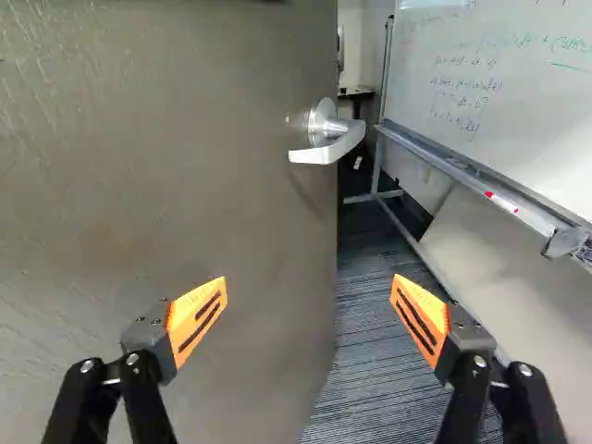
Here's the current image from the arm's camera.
Prompt: Estimate how far the point at (487, 149) lies from the lever handle seen at (328, 153) in the physical scene. Tell me briefly.
Response: Approximately 83 centimetres.

Prompt: The lever handle seen at (328, 153) — depth? Answer in a sentence.
Response: I'd estimate 31 centimetres.

Prompt: Work out how far the point at (222, 203) is from the camera's viewpoint. Tell me briefly.
Response: 24 centimetres, roughly.

Prompt: what depth is the point at (487, 149) at
Tell me briefly.
Response: Around 80 centimetres.

